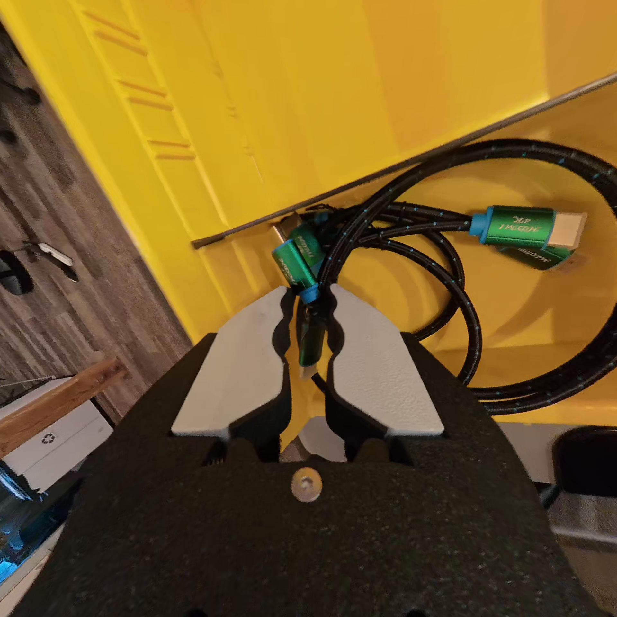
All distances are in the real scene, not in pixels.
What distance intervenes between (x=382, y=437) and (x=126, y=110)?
0.166m

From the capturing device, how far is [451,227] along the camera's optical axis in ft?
0.451

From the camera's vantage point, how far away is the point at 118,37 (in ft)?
0.390

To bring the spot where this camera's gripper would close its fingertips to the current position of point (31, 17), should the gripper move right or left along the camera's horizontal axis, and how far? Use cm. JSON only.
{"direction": "left", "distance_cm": 10.0}

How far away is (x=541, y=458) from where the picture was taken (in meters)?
0.203

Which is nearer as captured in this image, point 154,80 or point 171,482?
point 171,482

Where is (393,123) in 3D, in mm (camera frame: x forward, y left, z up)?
(143, -47, 102)

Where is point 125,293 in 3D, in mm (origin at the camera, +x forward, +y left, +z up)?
(1734, 1224, 102)

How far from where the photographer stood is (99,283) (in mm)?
1795

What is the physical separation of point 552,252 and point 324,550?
165 mm

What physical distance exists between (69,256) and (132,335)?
664 millimetres

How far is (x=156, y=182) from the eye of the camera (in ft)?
0.404

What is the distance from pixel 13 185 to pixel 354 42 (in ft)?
8.325

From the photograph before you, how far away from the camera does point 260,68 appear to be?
0.508 ft

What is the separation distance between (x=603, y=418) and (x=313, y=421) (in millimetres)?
222

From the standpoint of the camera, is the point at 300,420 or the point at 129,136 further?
the point at 300,420

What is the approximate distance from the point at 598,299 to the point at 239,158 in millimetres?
229

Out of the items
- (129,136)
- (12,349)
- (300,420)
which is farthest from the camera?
(12,349)

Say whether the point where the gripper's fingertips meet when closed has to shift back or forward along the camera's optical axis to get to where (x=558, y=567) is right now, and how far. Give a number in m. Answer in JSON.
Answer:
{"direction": "back", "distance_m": 0.101}

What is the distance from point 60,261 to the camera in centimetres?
178.8

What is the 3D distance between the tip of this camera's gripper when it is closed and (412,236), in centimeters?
7.9

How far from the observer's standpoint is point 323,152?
0.532ft

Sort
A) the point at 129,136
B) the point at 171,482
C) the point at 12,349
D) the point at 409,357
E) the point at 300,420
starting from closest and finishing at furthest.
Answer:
the point at 171,482 → the point at 409,357 → the point at 129,136 → the point at 300,420 → the point at 12,349

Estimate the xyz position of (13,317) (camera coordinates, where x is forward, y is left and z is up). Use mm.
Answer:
(2557, 2912, -90)

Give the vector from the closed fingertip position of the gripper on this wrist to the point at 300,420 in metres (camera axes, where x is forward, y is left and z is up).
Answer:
(0.049, 0.005, -0.093)

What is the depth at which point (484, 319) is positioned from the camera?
0.171 meters

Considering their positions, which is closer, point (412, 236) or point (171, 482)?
point (171, 482)
